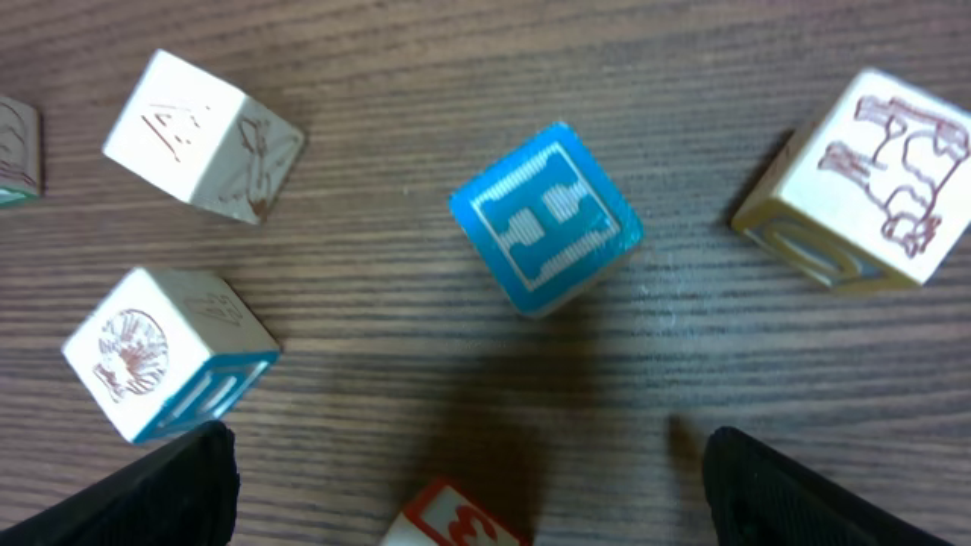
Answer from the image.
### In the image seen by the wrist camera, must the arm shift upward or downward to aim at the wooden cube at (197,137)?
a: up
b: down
a

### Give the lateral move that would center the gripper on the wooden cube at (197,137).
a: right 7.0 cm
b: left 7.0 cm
b

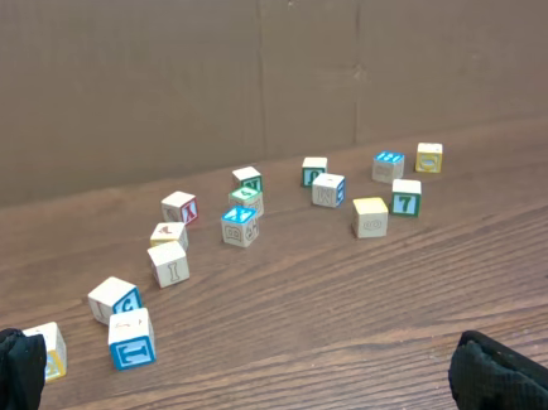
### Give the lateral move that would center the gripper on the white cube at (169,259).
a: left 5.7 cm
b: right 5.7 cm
a

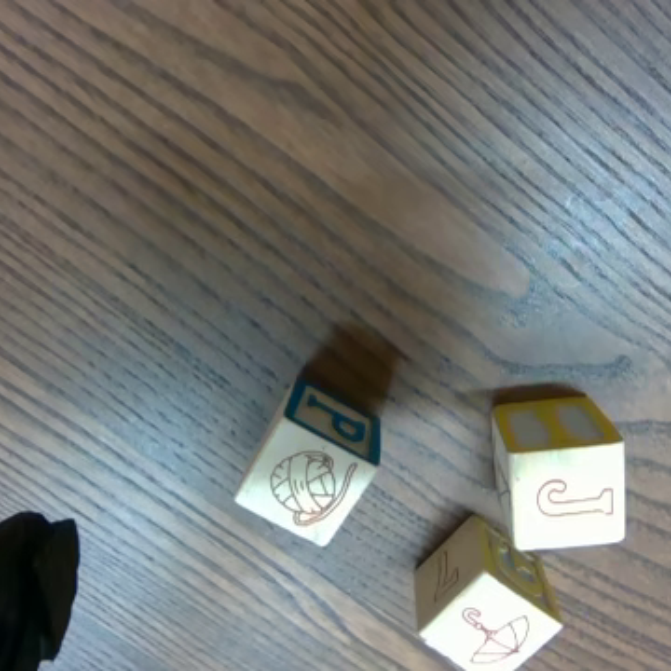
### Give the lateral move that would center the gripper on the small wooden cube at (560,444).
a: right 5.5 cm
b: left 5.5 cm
a

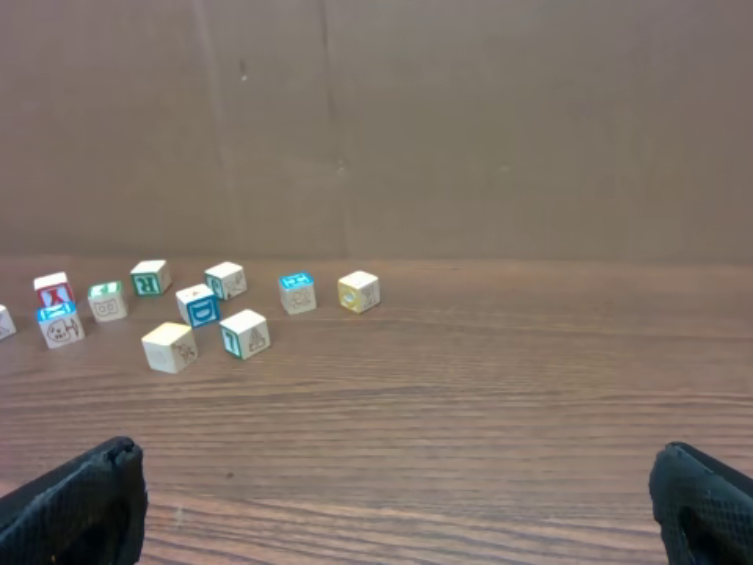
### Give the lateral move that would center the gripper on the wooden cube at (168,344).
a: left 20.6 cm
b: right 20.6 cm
a

